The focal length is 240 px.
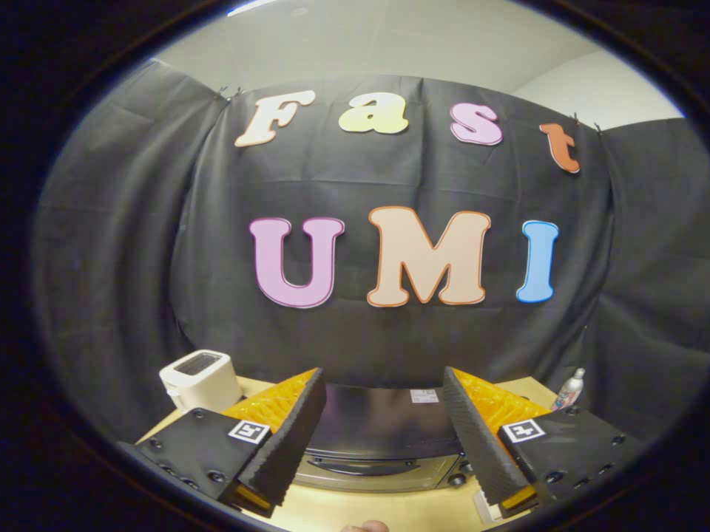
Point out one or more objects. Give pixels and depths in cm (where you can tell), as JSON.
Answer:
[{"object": "wooden table", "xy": [370, 511]}, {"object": "toaster oven", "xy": [378, 442]}, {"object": "small bottle", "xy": [570, 390], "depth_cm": 35.3}]

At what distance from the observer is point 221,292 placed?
2.329 feet

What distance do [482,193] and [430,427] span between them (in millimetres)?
724

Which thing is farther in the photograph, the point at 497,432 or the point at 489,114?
the point at 489,114

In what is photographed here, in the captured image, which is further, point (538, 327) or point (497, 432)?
point (538, 327)

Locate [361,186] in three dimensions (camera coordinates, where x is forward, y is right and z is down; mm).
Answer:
(672, 12, -265)

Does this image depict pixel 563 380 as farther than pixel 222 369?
Yes

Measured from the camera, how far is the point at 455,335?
66.5 centimetres

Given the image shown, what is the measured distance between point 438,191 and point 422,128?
0.28 m

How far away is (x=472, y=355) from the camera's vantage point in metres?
0.67

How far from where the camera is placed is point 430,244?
65.6 cm

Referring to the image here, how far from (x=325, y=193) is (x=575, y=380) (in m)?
0.93

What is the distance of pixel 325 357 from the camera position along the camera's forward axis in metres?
0.69

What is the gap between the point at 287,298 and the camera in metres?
0.69

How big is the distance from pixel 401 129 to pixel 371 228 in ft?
1.36

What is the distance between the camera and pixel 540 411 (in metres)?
0.06

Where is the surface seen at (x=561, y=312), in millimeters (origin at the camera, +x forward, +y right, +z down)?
(636, 751, 191)

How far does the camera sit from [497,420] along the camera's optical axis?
0.213 feet
